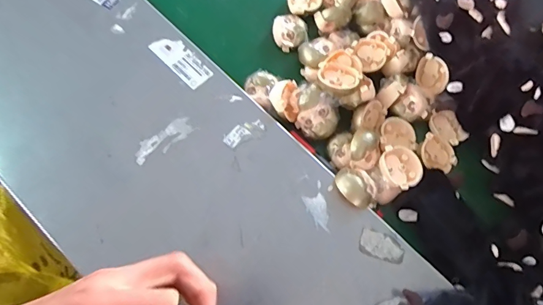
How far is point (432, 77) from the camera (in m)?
0.526
